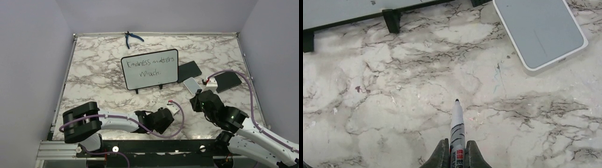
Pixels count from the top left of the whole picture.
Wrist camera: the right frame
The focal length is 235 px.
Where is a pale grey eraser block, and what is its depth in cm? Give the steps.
Position in the image: (539, 20)
Opposite edges: (508, 35), (567, 6)
Apparent span = sqrt((567 - 508)^2 + (35 - 6)^2) = 66 px
Physical span: about 6.9 cm
Depth = focal length * physical span / apparent span = 235 * 6.9 / 66 = 24.6 cm
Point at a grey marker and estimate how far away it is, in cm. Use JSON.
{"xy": [456, 127], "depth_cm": 16.2}
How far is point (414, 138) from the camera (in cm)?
29.6
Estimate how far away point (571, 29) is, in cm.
24.6
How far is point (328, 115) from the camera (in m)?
0.33
